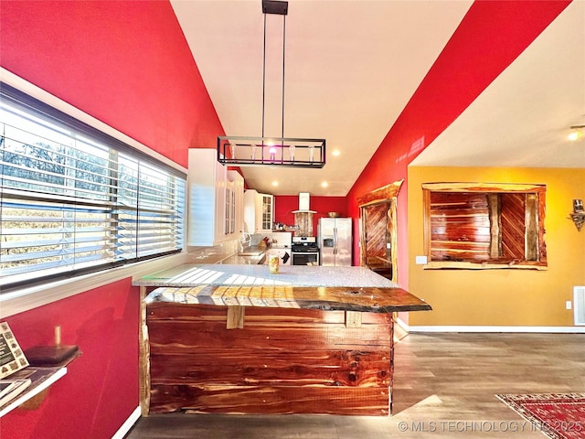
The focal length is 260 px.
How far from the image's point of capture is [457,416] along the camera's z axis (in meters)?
2.01

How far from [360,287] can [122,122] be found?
6.47 feet

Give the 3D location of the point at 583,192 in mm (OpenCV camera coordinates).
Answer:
(4051, -375, 3564)

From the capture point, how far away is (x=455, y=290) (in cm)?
356

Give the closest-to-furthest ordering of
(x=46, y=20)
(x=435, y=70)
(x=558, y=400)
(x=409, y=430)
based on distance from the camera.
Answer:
(x=46, y=20) < (x=409, y=430) < (x=558, y=400) < (x=435, y=70)

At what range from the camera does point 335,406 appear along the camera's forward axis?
6.41 ft

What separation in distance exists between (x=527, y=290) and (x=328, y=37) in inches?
165

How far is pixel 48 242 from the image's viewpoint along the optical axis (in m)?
1.16

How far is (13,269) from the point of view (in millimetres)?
1017

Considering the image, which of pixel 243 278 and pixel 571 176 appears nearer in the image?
pixel 243 278

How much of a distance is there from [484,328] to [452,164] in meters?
2.33

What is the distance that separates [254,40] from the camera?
2631 millimetres

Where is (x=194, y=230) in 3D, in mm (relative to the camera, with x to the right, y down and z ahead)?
(-1007, 117, 2625)

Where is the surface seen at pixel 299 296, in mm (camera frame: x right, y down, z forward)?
(45, 502, 1665)

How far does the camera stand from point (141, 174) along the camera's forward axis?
1918 mm

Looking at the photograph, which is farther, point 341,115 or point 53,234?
point 341,115

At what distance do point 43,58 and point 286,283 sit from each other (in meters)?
1.78

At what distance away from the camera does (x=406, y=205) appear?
142 inches

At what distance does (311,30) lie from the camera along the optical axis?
2.52 m

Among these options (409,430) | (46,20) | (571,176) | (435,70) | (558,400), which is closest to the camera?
(46,20)

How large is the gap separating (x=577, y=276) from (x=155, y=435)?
5.28 m

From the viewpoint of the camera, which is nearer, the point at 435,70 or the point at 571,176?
the point at 435,70

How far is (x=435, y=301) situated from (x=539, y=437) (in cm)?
179
